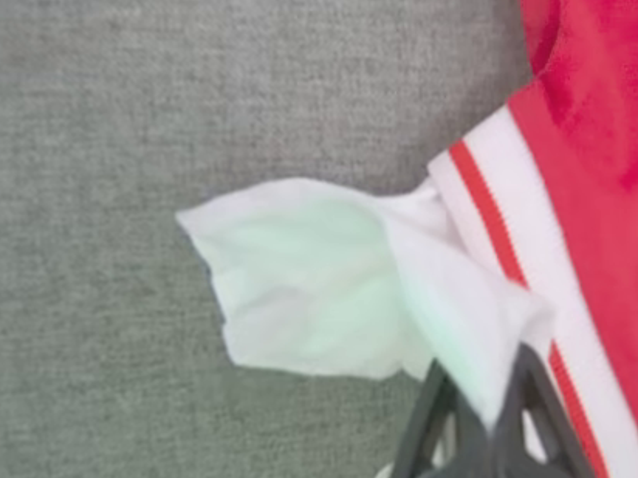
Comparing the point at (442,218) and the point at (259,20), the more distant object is the point at (259,20).
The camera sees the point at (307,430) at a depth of 15 cm.
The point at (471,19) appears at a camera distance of 15 cm.
